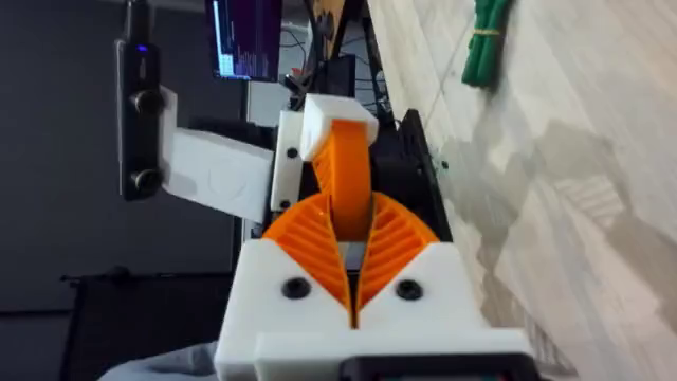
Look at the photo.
- Give me the range from the camera to the point at (4, 245). Give it in inches. Use a full sentence.
- Along the camera's viewing axis, the point at (4, 245) is 76.7 inches out.
- The point at (645, 229) or the point at (447, 133): which one is nearer the camera? Use a full sentence.
- The point at (645, 229) and the point at (447, 133) differ in depth, and the closer of them is the point at (645, 229).
- Given the point at (125, 315) and the point at (281, 167), return the one farther from the camera. Use a full sentence.
- Out of the point at (125, 315) and the point at (281, 167), the one further from the camera is the point at (125, 315).
